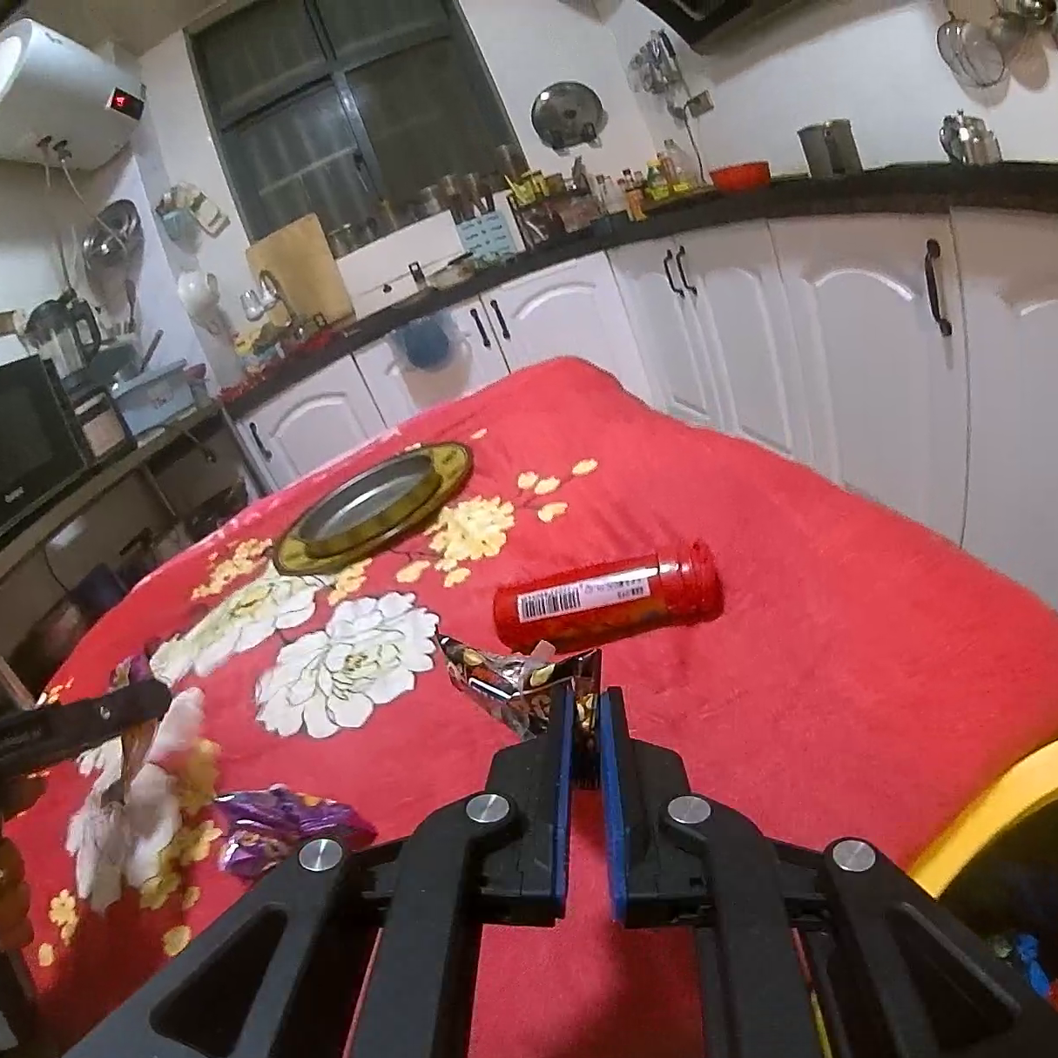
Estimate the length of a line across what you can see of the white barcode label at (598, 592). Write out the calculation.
Real span ≈ 5.7 cm
Edge pixels: (518, 610), (649, 581)
Apparent span = √((649 − 518)² + (610 − 581)²) = 134 px
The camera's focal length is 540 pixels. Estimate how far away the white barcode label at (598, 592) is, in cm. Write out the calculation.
Distance = focal length × real span / apparent span = 540 × 5.7 / 134 = 23.0 cm
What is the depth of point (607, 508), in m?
0.303
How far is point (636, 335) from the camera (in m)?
1.568
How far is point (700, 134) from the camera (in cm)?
138.9
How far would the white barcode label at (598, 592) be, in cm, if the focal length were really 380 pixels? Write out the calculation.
Distance = focal length × real span / apparent span = 380 × 5.7 / 134 = 16.2 cm
